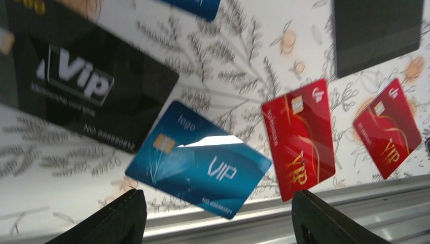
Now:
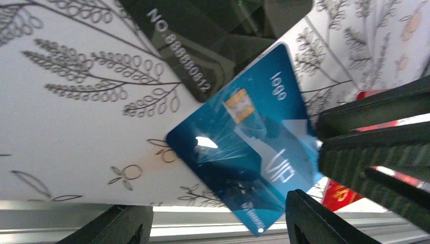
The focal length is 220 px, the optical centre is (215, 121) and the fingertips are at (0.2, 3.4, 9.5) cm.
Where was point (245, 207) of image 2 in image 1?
[206, 201]
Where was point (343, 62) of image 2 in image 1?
[232, 92]
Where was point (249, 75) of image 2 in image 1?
[160, 125]
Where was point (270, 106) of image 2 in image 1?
[187, 136]
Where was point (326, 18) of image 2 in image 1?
[196, 77]
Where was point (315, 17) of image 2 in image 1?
[186, 81]
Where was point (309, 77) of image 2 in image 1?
[205, 113]
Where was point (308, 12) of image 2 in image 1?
[176, 82]
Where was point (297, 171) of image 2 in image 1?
[238, 167]
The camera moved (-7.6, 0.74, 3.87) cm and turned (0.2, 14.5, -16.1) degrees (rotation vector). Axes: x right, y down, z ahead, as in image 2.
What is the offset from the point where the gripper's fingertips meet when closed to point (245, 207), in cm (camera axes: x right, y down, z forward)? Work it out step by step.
In image 1: (206, 201)
Lens distortion: small
Corrected for the turn = (206, 201) rotated by (-0.2, -14.5, 16.1) degrees = (125, 192)
Shift in x = 125 − 245 = -120 px
Pixels from centre = 125 − 215 = -90 px
Depth = (focal length × move right − pixels from centre × move ahead) / shift = (220 × (-7.6) − (-90) × 3.87) / (-120) = (-1672 − (-348.3)) / (-120) = -1323.7 / (-120) = 11.0 cm
Right of the camera = (x − centre x) × depth / focal length = (245 − 215) × 11.0 / 220 = 1.5 cm
Down from the camera = (y − centre y) × depth / focal length = (207 − 121) × 11.0 / 220 = 4.3 cm
Offset = (right, down, depth) − fingertips = (1.5, 4.3, 11.0) − (0.2, 3.4, 9.5) = (1.3, 0.9, 1.5) cm
Would closing now pinch that exact spot? maybe
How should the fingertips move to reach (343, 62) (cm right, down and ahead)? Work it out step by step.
In image 1: (232, 92)
Lens distortion: small
Corrected for the turn = (232, 92) rotated by (-0.2, -14.5, 16.1) degrees = (184, 91)
Shift in x = 184 − 343 = -159 px
Pixels from centre = 184 − 215 = -31 px
Depth = (focal length × move right − pixels from centre × move ahead) / shift = (220 × (-7.6) − (-31) × 3.87) / (-159) = (-1672 − (-119.97)) / (-159) = -1552.03 / (-159) = 9.8 cm
Right of the camera = (x − centre x) × depth / focal length = (343 − 215) × 9.8 / 220 = 5.7 cm
Down from the camera = (y − centre y) × depth / focal length = (62 − 121) × 9.8 / 220 = -2.6 cm
Offset = (right, down, depth) − fingertips = (5.7, -2.6, 9.8) − (0.2, 3.4, 9.5) = (5.5, -6.0, 0.3) cm
Would closing now pinch that exact spot? no
